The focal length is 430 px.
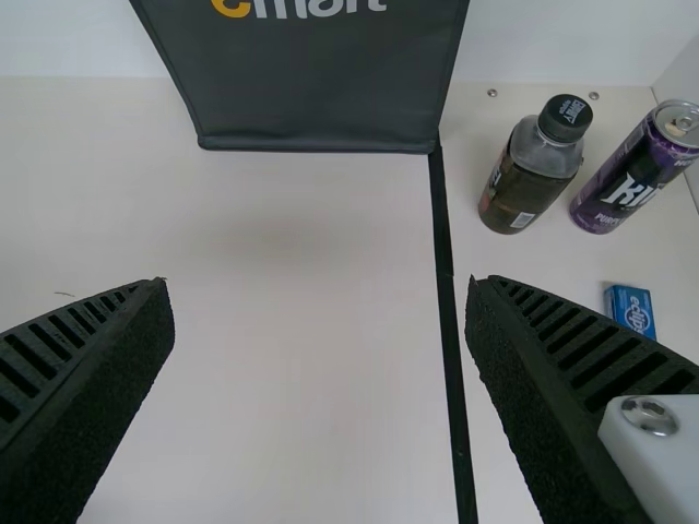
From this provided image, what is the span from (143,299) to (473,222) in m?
0.450

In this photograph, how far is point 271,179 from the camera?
52.4cm

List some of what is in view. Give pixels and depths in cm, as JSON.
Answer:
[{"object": "bottle", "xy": [535, 164], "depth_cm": 38.5}, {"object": "small blue box", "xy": [630, 311], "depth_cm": 43.6}, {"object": "purple can", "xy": [639, 168], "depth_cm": 39.8}]

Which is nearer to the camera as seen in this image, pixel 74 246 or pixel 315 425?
pixel 315 425

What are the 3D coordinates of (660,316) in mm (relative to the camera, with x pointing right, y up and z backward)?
(333, -59, -456)

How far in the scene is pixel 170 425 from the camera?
40.7 centimetres

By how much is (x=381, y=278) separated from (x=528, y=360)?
39.2 cm

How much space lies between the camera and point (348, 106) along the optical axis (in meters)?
0.480

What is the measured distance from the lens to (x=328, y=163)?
0.535 meters

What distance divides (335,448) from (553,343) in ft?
1.174

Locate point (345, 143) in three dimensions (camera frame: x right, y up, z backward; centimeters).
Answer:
(-0.6, 14.6, -53.0)

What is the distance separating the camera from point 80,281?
1.533 ft

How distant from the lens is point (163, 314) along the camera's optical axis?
107mm

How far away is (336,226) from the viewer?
498 mm

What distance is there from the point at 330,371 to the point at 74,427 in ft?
1.210

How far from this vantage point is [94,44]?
54.7 centimetres

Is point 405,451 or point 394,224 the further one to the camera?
point 394,224

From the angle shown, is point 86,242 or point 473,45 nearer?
point 86,242
